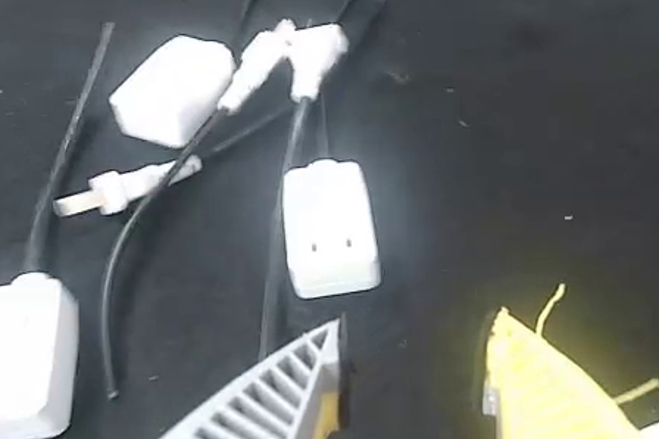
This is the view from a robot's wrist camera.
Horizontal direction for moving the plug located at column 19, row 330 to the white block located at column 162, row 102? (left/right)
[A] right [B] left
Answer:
[A] right
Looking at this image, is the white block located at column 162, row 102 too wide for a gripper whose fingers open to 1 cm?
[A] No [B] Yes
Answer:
[B] Yes
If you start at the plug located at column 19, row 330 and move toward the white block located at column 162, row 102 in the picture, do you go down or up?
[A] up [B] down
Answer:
[A] up
